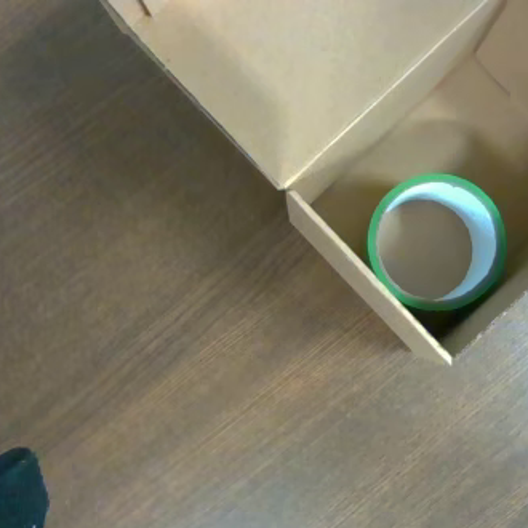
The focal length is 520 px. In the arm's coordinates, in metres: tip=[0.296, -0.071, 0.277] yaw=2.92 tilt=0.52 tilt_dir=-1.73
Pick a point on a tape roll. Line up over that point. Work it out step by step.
Tape roll: pixel (436, 239)
Spot straight below the gripper: (316, 359)
Gap right in the picture ≈ 0.088 m
Gap up in the picture ≈ 0.090 m
Picture right, in the arm's axes = (cos(yaw), sin(yaw)) = (cos(2.92), sin(2.92)) = (-0.976, 0.220)
Picture up, in the arm's axes = (-sin(yaw), cos(yaw)) = (-0.220, -0.976)
Move = gap right × picture right + gap up × picture up = 0.088 × (-0.976, 0.220) + 0.090 × (-0.220, -0.976) = (-0.106, -0.068) m
Goal = tip + move = (0.296, -0.071) + (-0.106, -0.068) = (0.190, -0.139) m
Length of the move = √((-0.106)² + (-0.068)²) = 0.126 m
Lined up before moving (within 0.02 m)? 0.126 ≥ 0.02, so no
